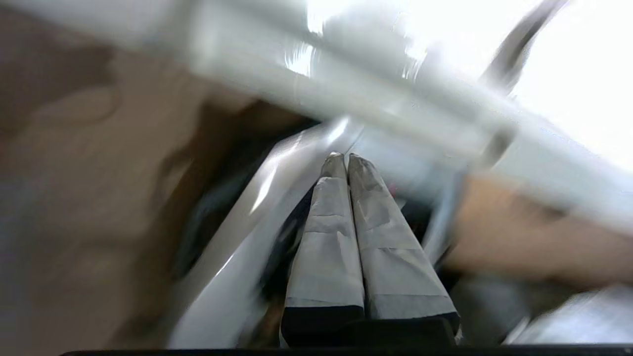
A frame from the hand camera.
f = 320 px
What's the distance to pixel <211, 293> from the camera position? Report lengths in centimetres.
Around 55.2 cm
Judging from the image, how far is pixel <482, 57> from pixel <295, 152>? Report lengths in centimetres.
Around 27.0 cm
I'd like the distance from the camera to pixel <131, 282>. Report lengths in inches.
Around 30.8 in
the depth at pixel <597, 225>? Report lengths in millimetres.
Around 1379 mm
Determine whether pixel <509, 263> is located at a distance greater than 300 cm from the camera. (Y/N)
N
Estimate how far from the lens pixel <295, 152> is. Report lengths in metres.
Around 0.482 m
